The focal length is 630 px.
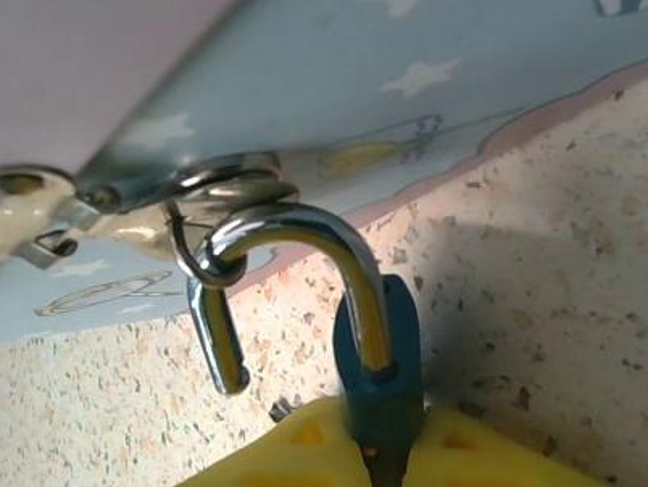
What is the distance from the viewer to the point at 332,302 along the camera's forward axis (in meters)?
0.117

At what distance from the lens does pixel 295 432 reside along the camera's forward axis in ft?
0.277

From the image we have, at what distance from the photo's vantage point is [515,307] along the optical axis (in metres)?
0.089

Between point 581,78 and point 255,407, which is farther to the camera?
point 255,407

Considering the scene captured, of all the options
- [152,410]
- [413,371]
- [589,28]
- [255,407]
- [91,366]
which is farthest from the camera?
[91,366]

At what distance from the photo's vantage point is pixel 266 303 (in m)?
0.132

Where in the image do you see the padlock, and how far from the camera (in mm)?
(389, 381), 79 mm

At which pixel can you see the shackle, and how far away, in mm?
(287, 233), 69 mm

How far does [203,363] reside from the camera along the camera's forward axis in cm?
15.2

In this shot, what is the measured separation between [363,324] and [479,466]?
2.1cm

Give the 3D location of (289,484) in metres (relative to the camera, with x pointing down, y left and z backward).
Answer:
(0.027, 0.004, -0.074)

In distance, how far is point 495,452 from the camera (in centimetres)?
7.6

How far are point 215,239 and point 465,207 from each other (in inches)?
1.63

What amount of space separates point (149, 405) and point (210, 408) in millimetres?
30

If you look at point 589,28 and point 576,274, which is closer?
point 589,28

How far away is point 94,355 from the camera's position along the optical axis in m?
0.199

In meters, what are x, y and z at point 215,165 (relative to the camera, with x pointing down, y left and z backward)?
(-0.008, 0.011, -0.067)

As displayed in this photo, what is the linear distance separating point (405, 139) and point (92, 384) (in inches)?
6.26

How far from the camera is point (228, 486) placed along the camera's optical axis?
7.2 cm
